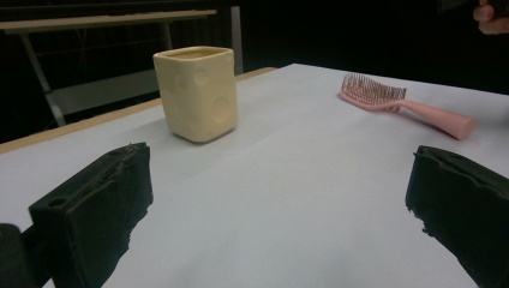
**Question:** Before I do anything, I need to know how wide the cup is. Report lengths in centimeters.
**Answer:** 9.7 centimeters

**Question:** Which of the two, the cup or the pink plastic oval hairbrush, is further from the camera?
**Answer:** the pink plastic oval hairbrush

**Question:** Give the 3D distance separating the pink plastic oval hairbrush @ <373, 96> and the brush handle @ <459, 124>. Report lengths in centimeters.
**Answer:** 14.8 centimeters

